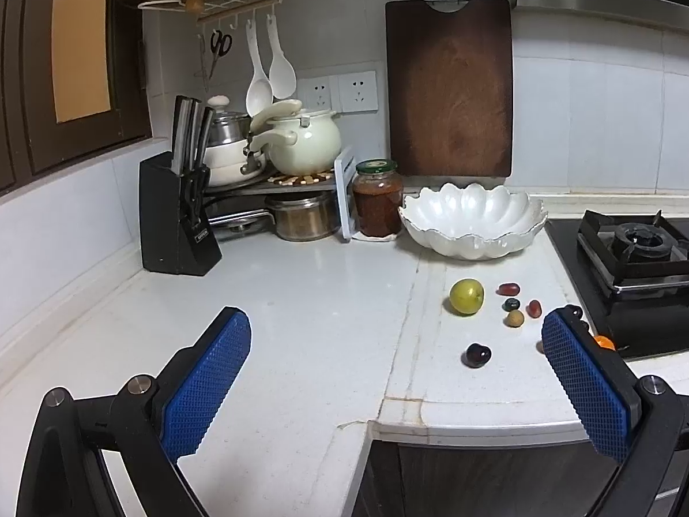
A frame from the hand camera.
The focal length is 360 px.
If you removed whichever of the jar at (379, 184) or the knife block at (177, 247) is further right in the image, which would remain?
the knife block
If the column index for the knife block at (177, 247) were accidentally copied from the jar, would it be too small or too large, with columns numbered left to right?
too large
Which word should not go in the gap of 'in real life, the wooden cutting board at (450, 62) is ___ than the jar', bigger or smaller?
smaller
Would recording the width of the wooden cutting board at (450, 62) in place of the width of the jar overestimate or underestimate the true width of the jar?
overestimate
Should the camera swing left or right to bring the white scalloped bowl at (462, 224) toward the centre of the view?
right
